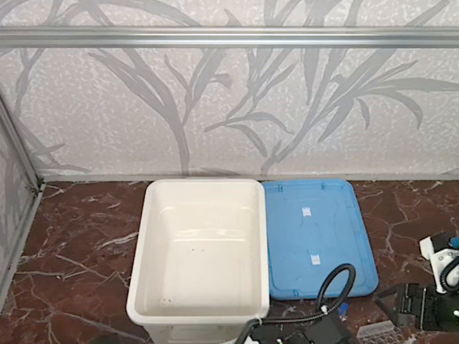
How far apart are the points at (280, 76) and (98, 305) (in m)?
0.62
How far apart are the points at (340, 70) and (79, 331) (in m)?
0.77
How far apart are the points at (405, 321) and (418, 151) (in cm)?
64.4
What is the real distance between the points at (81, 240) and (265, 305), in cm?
52.3
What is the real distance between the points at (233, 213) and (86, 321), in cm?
37.3
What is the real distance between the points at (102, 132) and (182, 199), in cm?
32.1
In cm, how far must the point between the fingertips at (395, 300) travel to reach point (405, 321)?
9.2
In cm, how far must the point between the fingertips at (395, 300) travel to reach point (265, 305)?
21.4
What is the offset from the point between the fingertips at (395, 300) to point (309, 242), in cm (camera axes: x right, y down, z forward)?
-10.3, -8.3, 29.8
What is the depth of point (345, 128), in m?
1.18
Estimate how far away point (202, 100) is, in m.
1.11
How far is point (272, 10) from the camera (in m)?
0.95
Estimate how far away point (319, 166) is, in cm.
125.7
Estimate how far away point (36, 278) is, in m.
1.05
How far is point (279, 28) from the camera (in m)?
0.97
